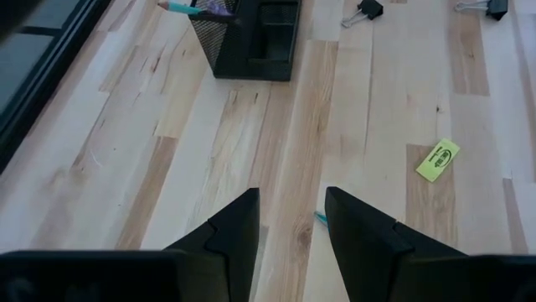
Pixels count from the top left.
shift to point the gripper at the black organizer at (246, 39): Left: 0.04 m; up: 0.07 m
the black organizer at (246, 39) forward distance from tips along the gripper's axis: 0.25 m
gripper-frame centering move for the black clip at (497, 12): Right: 0.28 m; up: 0.11 m
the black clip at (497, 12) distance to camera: 0.35 m
